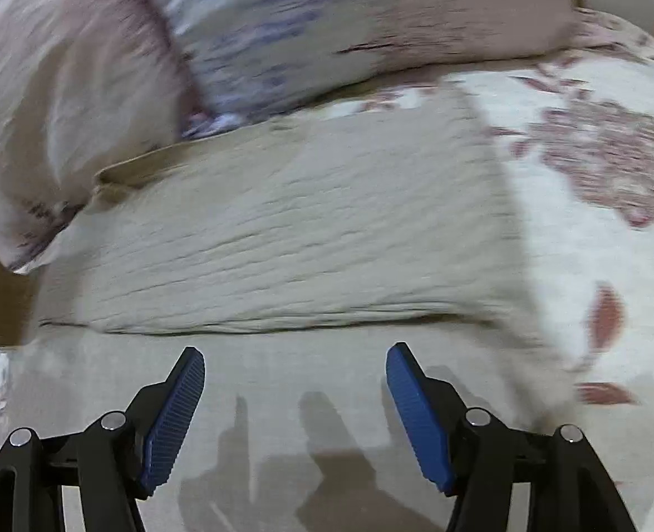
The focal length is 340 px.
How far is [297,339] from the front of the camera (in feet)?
0.611

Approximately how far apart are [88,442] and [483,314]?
16.7 cm

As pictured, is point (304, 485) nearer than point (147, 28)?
Yes

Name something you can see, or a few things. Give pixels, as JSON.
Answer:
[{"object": "beige cable-knit sweater", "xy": [297, 258]}, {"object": "floral bedspread", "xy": [631, 191]}]

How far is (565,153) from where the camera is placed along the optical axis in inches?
7.37

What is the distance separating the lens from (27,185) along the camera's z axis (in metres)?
0.309

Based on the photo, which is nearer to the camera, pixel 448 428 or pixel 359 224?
pixel 448 428

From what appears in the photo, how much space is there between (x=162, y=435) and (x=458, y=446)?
0.075 m

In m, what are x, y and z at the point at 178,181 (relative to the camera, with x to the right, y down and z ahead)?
(-0.142, -0.082, 0.302)

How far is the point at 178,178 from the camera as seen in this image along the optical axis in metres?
0.305

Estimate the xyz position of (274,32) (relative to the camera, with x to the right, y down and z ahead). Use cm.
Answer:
(-4.0, -19.4, 23.5)

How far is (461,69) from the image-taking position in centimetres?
27.0

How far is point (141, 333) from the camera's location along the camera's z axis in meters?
0.227

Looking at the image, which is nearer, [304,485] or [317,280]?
[304,485]

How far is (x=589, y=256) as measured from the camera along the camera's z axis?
0.147 meters

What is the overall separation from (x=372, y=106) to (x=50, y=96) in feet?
1.089

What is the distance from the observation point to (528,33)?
22.7 cm

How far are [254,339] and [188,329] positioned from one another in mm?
52
